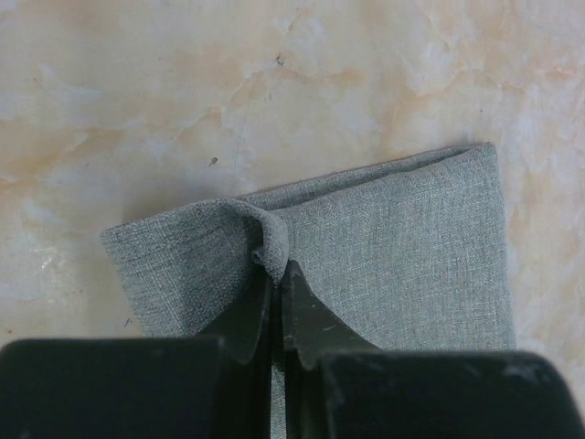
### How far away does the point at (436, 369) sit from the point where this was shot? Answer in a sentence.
The depth of the point at (436, 369) is 1.3 inches.

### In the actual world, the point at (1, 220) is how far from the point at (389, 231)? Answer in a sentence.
The vector from the point at (1, 220) to the point at (389, 231) has a length of 5.9 inches.

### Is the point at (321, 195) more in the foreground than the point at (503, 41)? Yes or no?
Yes.

